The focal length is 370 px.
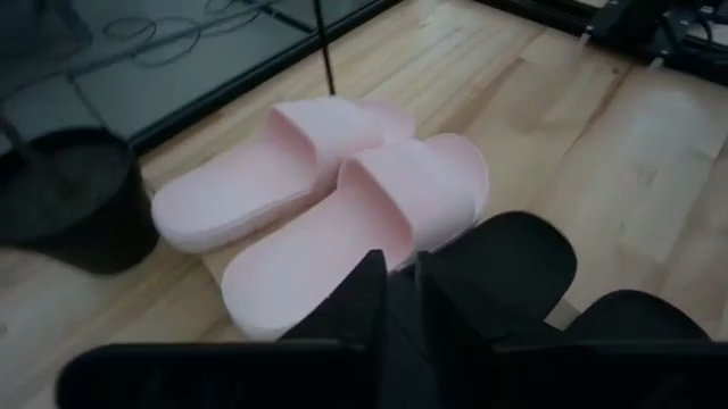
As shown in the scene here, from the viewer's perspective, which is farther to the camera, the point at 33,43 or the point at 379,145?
the point at 33,43

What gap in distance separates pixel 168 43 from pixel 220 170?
7.715 ft

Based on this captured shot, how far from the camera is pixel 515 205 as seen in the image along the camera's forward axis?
0.409 meters

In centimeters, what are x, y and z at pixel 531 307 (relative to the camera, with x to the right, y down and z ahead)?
(11.8, 7.1, 26.2)

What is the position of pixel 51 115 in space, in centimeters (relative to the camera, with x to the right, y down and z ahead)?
(-154.1, -45.6, 178.0)

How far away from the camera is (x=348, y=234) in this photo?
0.917 ft

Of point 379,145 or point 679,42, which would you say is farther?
point 679,42

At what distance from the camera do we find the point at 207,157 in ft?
1.473

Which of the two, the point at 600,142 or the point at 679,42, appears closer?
the point at 600,142

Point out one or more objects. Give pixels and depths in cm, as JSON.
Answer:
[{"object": "black slide", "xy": [513, 256], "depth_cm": 28.6}]

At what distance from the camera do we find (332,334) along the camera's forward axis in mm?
61

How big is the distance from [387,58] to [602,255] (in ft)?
1.349

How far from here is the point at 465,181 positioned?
31.6 centimetres

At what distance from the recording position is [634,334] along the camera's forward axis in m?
0.249

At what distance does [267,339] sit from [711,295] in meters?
0.407

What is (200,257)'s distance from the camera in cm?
35.9

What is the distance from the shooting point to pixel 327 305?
0.072 meters

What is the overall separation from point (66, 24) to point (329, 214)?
2870 mm
